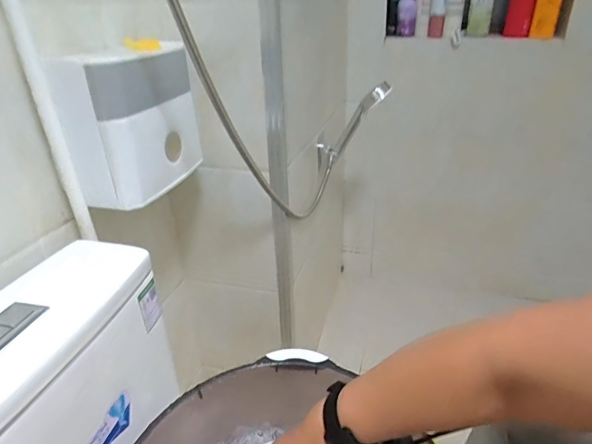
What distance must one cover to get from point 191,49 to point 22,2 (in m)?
0.198

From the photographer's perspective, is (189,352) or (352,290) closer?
(189,352)

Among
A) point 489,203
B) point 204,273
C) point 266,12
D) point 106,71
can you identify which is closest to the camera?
point 106,71

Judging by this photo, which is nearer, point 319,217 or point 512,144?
point 512,144

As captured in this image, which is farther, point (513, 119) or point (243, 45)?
point (513, 119)

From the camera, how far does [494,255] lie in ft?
5.105

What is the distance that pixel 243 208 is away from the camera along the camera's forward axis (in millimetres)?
902

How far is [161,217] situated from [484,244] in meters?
1.200

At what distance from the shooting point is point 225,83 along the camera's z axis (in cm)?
78.7

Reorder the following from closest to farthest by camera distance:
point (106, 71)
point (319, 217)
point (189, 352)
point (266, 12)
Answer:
point (106, 71)
point (266, 12)
point (189, 352)
point (319, 217)

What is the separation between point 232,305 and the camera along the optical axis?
1048mm

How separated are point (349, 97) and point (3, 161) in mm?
1101

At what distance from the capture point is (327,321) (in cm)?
175.6

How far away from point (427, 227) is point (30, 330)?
1444mm

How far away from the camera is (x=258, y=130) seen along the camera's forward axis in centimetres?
81.8

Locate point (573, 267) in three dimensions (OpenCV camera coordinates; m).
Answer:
(1.016, 0.166, 1.448)

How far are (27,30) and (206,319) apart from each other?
0.760m

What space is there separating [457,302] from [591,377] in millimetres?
1529

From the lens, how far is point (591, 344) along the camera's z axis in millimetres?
250

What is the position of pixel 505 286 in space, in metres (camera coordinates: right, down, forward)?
(0.840, 0.259, 1.600)

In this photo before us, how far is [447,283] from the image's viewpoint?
1667 millimetres

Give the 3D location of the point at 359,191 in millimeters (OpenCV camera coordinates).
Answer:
(256, -123, 1641)

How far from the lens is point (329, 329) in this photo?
1758 mm
